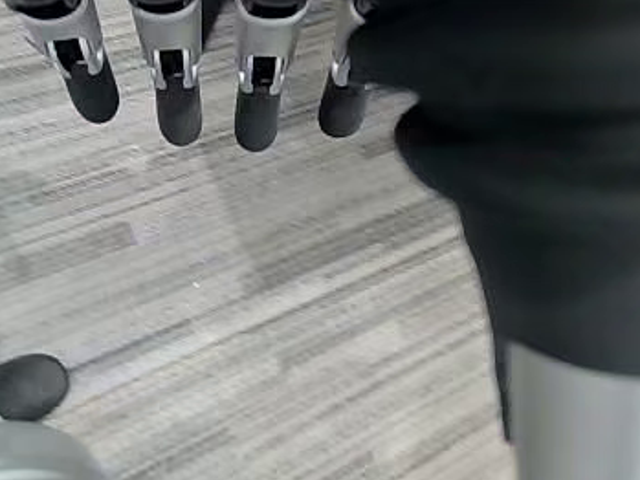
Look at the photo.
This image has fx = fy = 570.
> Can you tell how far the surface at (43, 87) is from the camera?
0.588m.
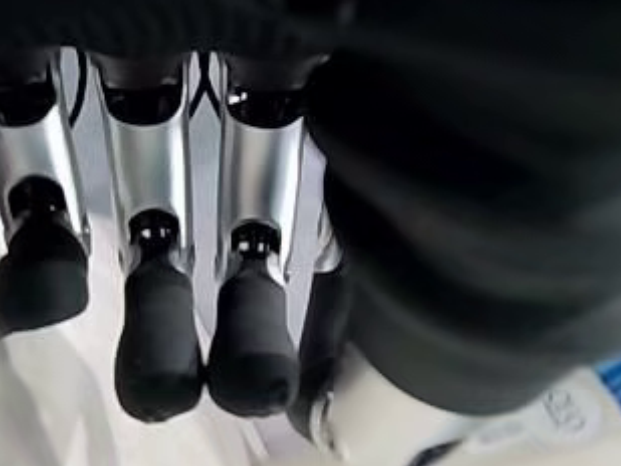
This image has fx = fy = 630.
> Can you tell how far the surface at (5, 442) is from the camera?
0.108m.
